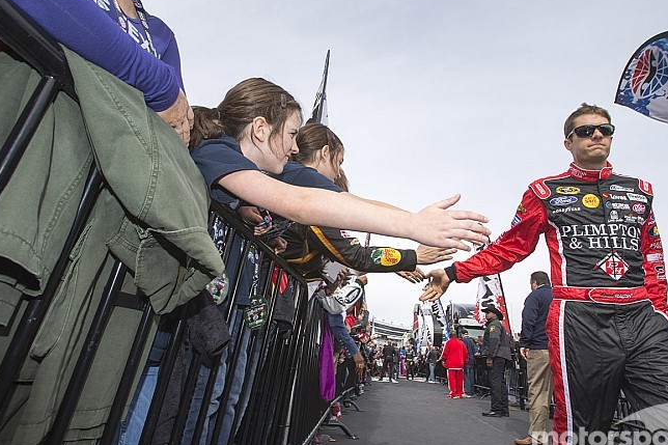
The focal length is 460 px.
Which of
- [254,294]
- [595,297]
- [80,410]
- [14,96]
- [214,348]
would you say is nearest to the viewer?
[14,96]

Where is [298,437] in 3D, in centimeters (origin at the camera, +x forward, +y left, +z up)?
(338, 25, -155)

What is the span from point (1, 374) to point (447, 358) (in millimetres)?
15332

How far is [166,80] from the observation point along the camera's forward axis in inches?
44.8

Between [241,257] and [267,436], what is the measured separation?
140cm

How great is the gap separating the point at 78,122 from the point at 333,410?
676cm

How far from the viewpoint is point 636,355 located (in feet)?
7.85

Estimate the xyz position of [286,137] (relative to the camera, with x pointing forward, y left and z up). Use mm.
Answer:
(2220, 225, 413)

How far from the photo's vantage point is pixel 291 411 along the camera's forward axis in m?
3.05

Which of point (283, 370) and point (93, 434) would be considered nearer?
point (93, 434)

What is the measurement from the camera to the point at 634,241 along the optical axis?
2717 millimetres

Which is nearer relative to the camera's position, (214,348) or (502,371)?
(214,348)

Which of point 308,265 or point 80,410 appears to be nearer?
point 80,410

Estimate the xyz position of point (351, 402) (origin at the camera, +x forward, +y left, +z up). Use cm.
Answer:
(886, -34, -346)

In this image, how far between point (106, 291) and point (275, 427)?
2038 mm

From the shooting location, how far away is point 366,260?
2392mm

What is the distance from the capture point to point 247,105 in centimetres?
222

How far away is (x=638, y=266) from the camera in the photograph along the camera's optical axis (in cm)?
266

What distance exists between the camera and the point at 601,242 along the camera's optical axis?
2.72 m

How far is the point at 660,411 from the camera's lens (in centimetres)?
222

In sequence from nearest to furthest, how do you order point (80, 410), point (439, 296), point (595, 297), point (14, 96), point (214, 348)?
point (14, 96) < point (80, 410) < point (214, 348) < point (595, 297) < point (439, 296)

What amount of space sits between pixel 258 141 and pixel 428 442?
4.61m

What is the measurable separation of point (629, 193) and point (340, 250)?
6.30 ft
